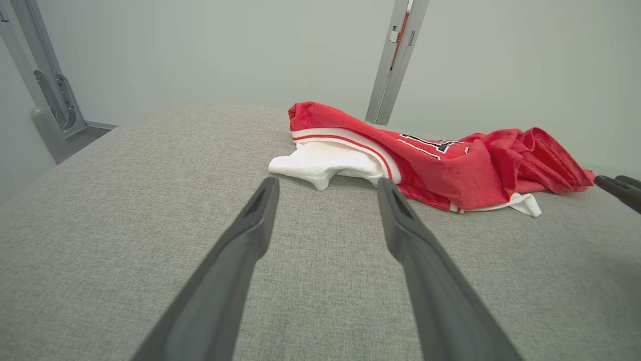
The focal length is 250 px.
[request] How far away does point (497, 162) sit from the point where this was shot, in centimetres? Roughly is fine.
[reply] About 26 cm.
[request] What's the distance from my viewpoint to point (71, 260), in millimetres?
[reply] Maybe 170 mm.
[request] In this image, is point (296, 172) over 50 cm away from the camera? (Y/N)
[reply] N
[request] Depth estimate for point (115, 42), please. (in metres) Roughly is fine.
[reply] It's about 0.67 m away.
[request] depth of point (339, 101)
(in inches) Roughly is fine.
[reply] Depth: 28 in.
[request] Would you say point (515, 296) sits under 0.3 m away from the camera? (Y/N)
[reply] Y
